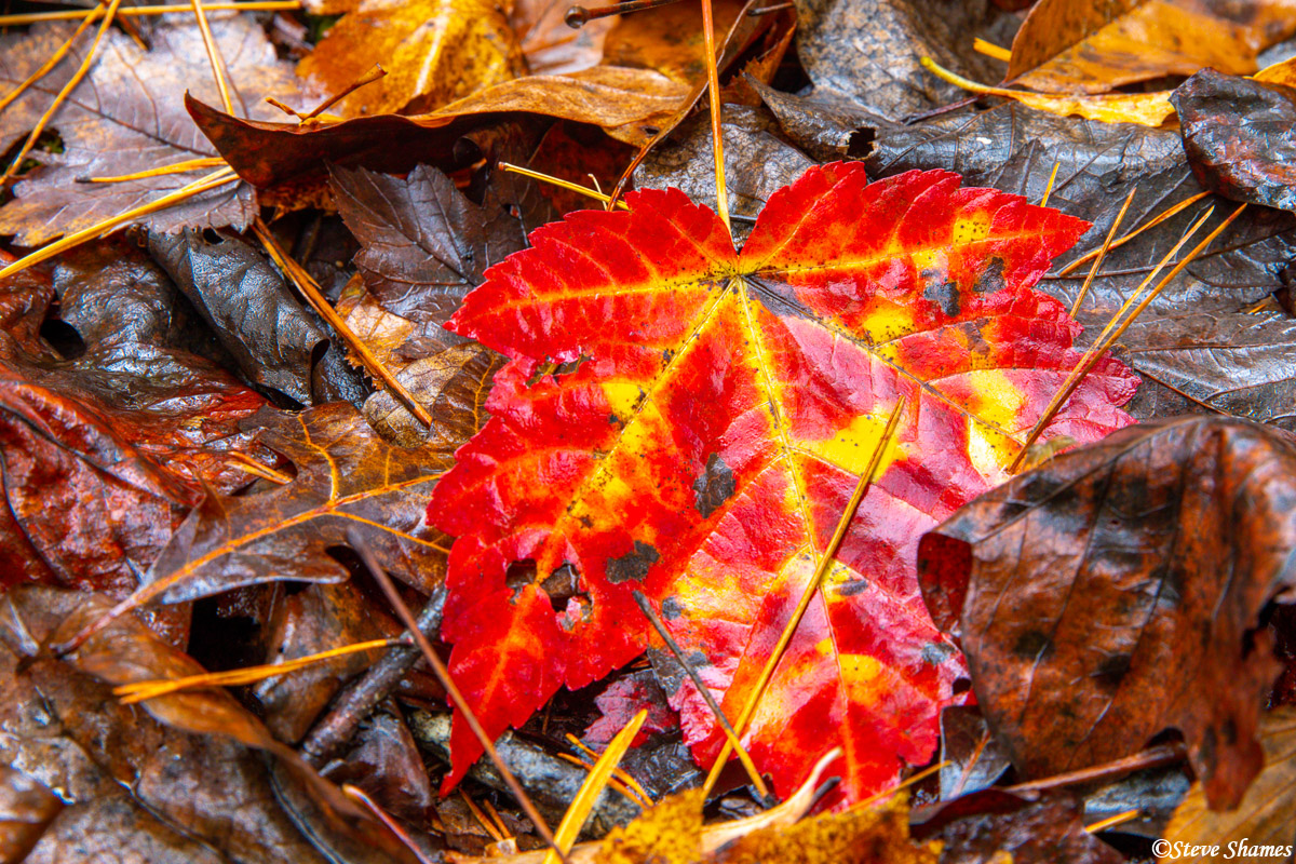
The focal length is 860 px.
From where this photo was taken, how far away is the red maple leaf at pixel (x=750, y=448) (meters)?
It's 0.11 meters away.

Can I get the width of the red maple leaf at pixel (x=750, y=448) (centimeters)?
It measures about 10 centimeters.

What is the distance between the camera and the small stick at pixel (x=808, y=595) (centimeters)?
Approximately 11 centimeters.

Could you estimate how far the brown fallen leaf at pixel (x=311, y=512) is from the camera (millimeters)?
Maybe 111 millimeters.

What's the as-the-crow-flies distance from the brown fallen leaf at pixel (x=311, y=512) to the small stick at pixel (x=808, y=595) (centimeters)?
Roughly 6 centimeters in a straight line.

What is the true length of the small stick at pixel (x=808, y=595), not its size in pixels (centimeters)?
Roughly 5 centimeters at its longest.

